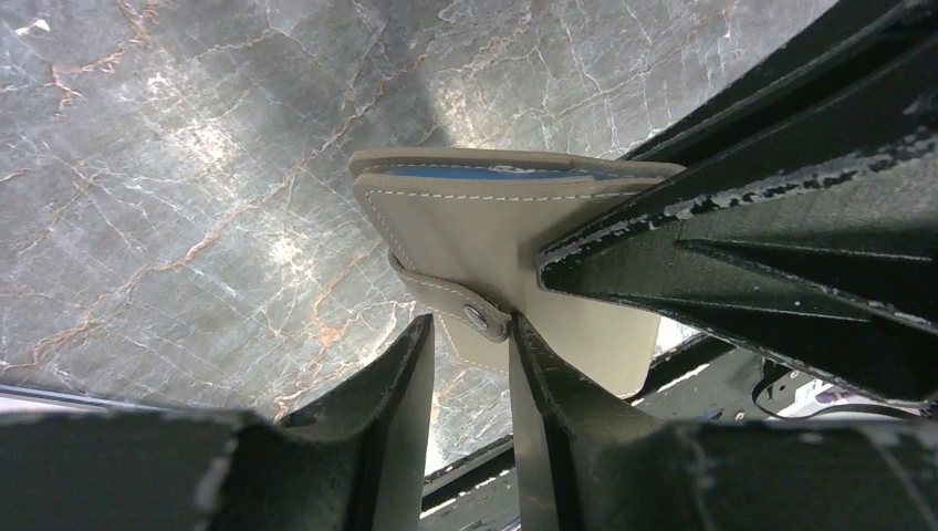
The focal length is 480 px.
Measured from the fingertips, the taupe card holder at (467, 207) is two inches away.
